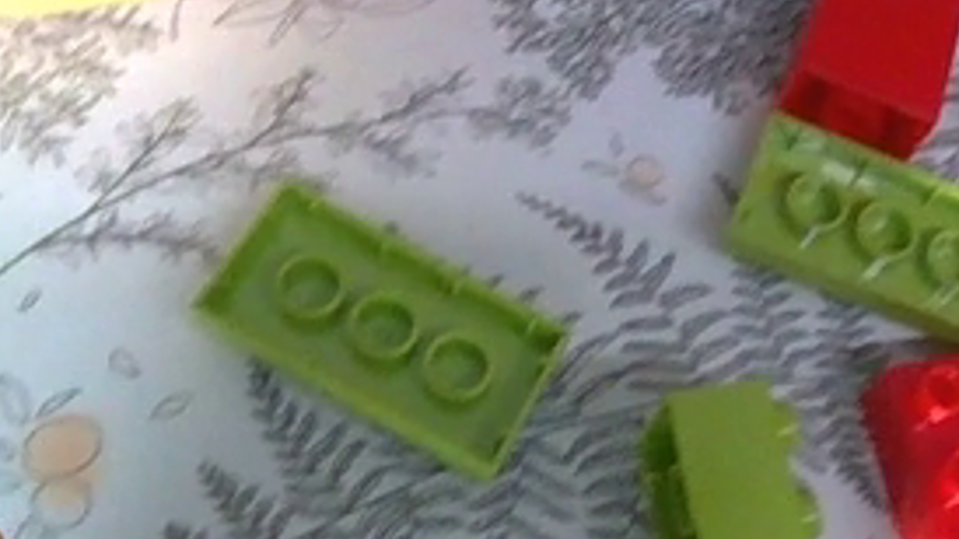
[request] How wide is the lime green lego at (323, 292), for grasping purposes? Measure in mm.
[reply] The breadth of the lime green lego at (323, 292) is about 33 mm.
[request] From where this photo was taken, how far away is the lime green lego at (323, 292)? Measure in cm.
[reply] In camera coordinates, the lime green lego at (323, 292) has a depth of 25.9 cm.
